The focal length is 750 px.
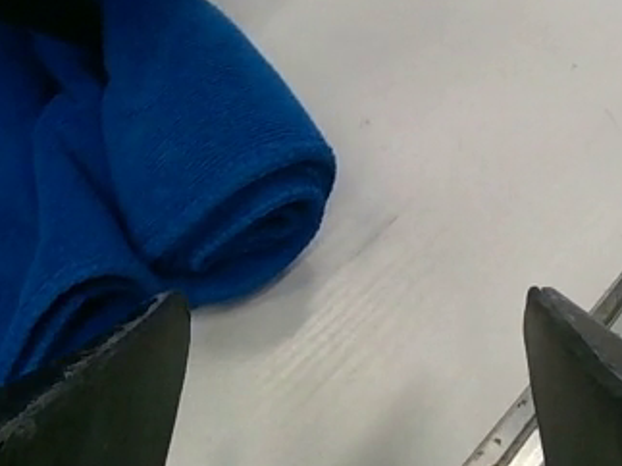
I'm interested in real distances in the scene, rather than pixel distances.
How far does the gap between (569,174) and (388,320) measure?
3.37 inches

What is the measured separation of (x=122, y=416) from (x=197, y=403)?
0.291 ft

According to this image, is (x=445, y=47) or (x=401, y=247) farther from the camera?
(x=445, y=47)

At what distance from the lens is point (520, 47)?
279 millimetres

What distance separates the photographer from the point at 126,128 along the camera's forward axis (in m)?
0.194

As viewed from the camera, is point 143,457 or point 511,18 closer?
point 143,457

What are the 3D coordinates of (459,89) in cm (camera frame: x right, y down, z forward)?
(5.4, -5.2, 26.6)

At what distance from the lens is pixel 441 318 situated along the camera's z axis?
0.719ft

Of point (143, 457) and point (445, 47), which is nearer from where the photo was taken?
point (143, 457)

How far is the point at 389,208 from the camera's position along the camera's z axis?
238 millimetres

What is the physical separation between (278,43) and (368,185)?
0.069 m

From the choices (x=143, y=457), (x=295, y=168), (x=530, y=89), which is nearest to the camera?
(x=143, y=457)

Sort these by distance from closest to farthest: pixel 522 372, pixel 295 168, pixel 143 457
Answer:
pixel 143 457 → pixel 295 168 → pixel 522 372

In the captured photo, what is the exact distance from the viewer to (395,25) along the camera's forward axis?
0.281m

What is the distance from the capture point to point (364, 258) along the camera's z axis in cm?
22.8

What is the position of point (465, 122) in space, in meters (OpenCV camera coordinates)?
(0.054, -0.039, 0.258)

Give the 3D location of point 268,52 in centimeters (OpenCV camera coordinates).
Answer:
(-1.5, -6.5, 26.9)

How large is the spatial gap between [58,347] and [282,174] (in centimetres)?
6.6

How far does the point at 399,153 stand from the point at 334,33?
5.8cm

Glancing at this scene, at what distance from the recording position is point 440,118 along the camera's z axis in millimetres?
258

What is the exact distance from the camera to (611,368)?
101mm

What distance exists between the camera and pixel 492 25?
0.933 ft

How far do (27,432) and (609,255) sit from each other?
193 mm
